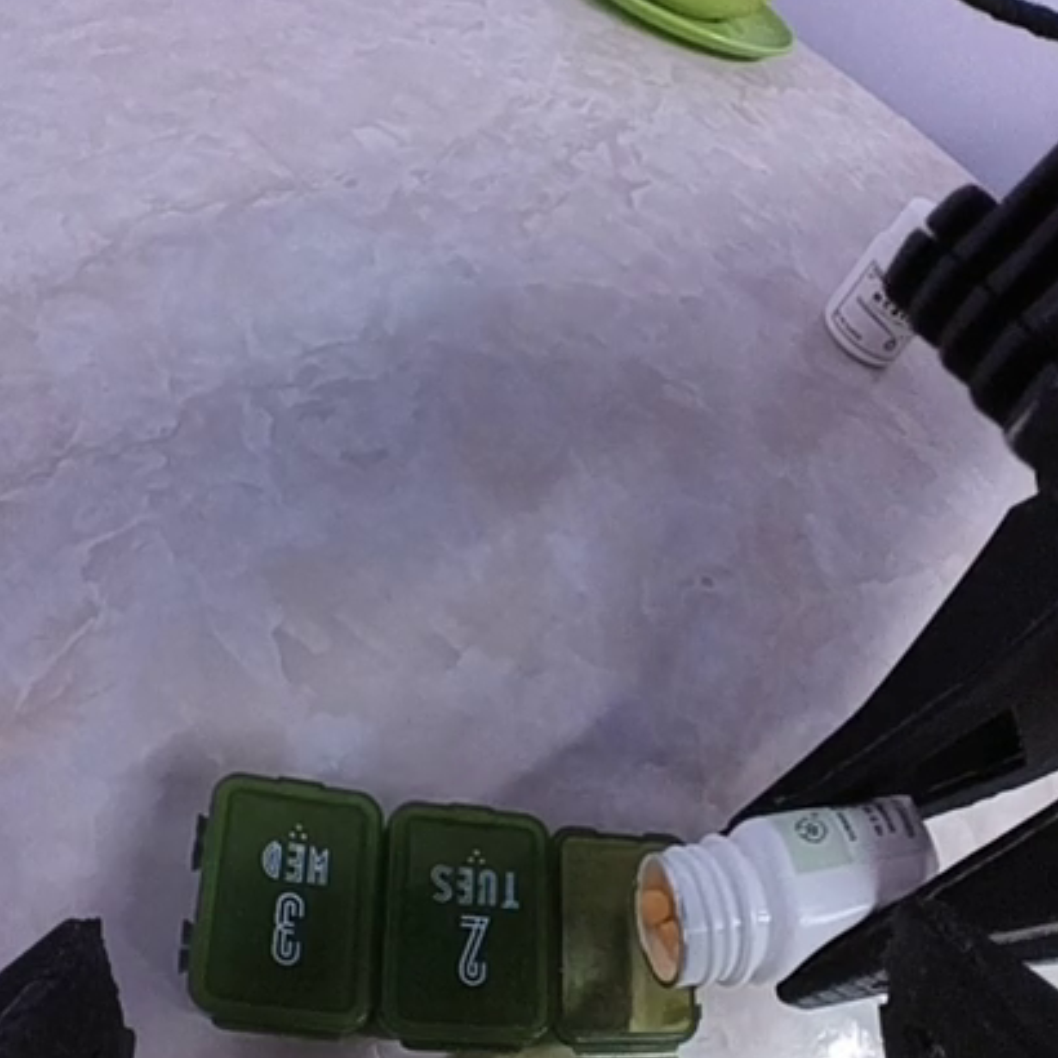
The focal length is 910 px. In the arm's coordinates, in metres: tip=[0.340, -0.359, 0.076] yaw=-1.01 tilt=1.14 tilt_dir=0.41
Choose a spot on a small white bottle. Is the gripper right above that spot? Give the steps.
Small white bottle: pixel (736, 907)
Going straight down, the gripper lands at: (419, 1014)
Offset right in the picture ≈ 0.043 m
Offset up in the picture ≈ 0.013 m
Picture right, in the arm's axes = (cos(yaw), sin(yaw)) = (cos(-1.01), sin(-1.01)) = (0.532, -0.847)
Picture up, in the arm's axes = (-sin(yaw), cos(yaw)) = (0.847, 0.532)
Move = offset right · picture right + offset up · picture up = 0.043 · (0.532, -0.847) + 0.013 · (0.847, 0.532) = (0.034, -0.030) m
Target = tip + move = (0.340, -0.359) + (0.034, -0.030) = (0.374, -0.389) m
Distance to move = √(0.034² + (-0.030)²) = 0.045 m
Lined up (within 0.02 m)? 0.045 ≥ 0.02, so no
